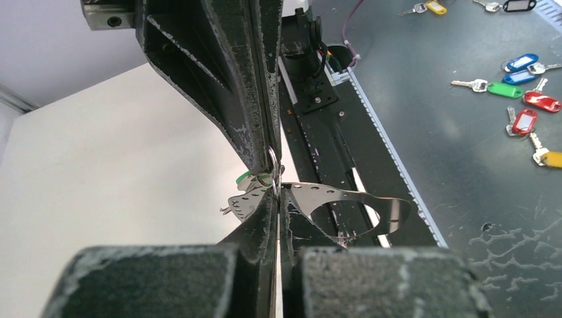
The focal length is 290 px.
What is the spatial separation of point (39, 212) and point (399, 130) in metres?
0.743

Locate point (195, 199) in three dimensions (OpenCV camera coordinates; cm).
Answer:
(-15.7, 7.2, 51.7)

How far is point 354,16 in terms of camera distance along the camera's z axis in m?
0.620

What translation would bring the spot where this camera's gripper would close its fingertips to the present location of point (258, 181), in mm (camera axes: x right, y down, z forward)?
(-11, -6, 1)

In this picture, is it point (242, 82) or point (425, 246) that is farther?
point (425, 246)

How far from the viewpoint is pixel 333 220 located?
0.439 meters

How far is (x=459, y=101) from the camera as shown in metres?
0.466

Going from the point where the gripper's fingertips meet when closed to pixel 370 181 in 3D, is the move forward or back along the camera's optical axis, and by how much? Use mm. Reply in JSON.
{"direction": "forward", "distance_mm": 294}

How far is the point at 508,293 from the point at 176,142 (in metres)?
0.587

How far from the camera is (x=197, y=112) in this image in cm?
61.6

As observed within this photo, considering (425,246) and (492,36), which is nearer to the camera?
(425,246)

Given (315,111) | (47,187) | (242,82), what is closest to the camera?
(242,82)

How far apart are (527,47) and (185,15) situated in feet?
1.943

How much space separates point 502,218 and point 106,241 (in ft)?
2.110

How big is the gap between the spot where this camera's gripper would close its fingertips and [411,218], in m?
0.323

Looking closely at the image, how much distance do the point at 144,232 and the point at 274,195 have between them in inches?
18.42

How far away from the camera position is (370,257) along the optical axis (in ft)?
0.109

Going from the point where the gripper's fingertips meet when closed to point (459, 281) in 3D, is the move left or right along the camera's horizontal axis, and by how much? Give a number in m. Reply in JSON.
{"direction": "right", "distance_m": 0.021}

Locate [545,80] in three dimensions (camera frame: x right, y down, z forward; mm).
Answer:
(411, -125, 442)

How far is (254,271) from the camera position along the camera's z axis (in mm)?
45

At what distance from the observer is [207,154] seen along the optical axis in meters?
0.557

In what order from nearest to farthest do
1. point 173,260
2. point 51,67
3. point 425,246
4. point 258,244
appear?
point 173,260, point 258,244, point 425,246, point 51,67

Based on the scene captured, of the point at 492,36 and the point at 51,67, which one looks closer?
the point at 492,36

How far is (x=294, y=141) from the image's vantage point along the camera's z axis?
0.523 meters

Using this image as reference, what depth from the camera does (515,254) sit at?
1.162ft

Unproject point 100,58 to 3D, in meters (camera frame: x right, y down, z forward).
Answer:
(-0.494, -0.275, 0.766)

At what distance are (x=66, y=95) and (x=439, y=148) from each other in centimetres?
97.6
